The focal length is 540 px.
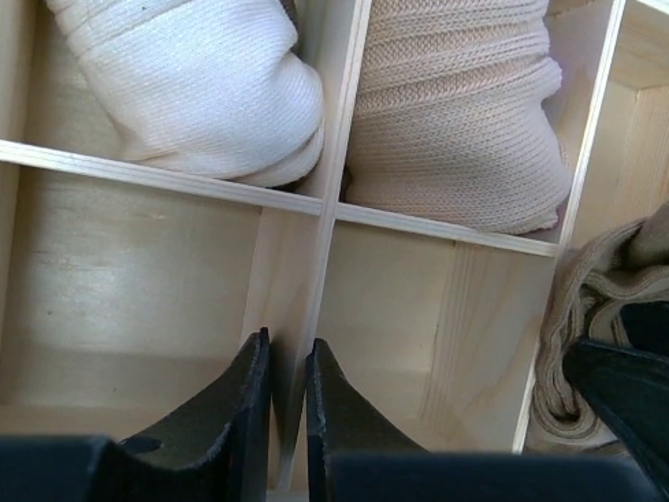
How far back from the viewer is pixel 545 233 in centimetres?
15.5

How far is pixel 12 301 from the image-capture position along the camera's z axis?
145 mm

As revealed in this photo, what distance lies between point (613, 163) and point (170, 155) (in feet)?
0.616

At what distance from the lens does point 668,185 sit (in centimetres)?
21.0

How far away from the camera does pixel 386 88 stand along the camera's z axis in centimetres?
13.3

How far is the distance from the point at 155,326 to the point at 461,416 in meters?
0.106

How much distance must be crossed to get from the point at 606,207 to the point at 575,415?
0.352 feet

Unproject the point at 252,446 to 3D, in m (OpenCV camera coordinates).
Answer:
(-0.012, 0.028, 0.074)

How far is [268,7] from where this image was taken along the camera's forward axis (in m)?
0.121

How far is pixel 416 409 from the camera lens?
202mm

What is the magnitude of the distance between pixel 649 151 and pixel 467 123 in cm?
12.5

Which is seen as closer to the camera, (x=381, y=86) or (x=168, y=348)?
(x=381, y=86)

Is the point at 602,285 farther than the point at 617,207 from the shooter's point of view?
No

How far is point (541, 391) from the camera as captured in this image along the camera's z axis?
15.8 cm

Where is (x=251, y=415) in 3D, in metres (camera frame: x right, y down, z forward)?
(-0.014, 0.028, 0.088)

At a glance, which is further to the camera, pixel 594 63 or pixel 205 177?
pixel 594 63

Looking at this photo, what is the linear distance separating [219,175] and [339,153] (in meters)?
0.028

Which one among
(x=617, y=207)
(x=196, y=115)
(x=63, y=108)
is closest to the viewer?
(x=196, y=115)

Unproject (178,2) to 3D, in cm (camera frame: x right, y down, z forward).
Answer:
(-3.2, -5.0, 11.0)

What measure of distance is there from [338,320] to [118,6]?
0.388 ft

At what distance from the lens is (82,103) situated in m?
0.144

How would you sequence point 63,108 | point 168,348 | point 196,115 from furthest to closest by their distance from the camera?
point 168,348
point 63,108
point 196,115

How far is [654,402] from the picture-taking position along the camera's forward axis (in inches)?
5.10
